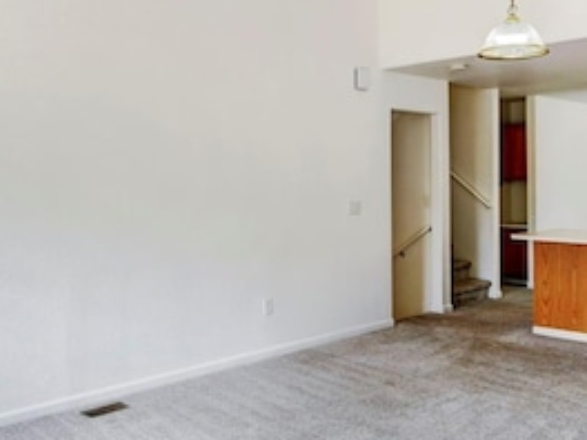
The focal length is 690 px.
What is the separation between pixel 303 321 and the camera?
5711mm

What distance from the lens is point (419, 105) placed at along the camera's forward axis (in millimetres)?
6747

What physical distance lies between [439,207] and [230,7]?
3.15m

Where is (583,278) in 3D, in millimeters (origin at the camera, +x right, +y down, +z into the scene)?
(2419, 483, 5969)

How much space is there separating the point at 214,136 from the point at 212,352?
1.56 meters

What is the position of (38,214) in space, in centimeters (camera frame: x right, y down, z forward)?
(-151, -4, 401)

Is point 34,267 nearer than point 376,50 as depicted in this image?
Yes

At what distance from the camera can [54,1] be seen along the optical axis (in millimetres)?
4013

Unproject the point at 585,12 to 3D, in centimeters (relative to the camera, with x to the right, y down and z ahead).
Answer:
(208, -150, 500)

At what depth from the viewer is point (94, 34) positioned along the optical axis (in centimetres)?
421

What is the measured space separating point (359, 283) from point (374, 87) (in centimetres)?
177

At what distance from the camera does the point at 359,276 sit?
6.21 m

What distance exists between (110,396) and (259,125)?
2.22 meters

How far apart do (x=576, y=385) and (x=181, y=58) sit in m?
3.44

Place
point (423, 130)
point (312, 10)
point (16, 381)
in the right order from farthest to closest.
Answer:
1. point (423, 130)
2. point (312, 10)
3. point (16, 381)

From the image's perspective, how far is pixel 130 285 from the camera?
449 cm

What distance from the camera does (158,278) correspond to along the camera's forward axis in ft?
15.3

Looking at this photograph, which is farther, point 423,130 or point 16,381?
point 423,130

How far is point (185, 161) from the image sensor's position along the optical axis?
4.76m

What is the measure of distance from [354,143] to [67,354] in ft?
10.1

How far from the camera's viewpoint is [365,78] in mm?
6113

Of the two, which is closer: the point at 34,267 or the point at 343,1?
the point at 34,267

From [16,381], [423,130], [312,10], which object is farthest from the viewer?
[423,130]
